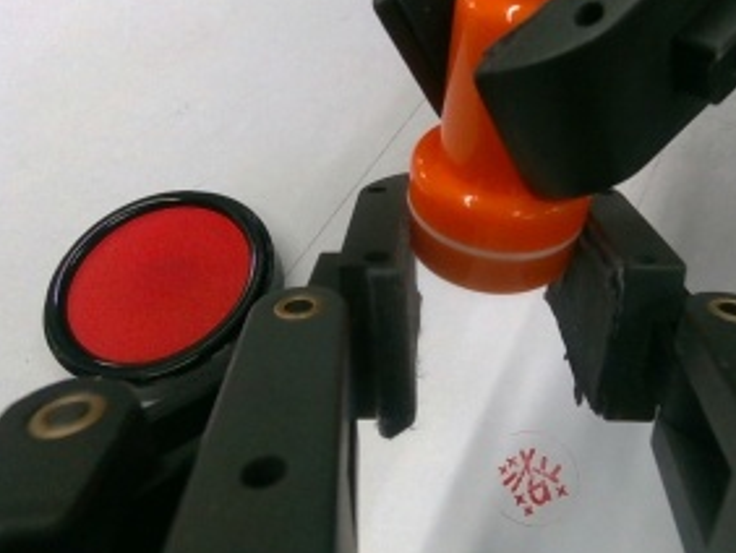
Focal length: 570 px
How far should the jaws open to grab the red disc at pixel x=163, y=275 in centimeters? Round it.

5 cm

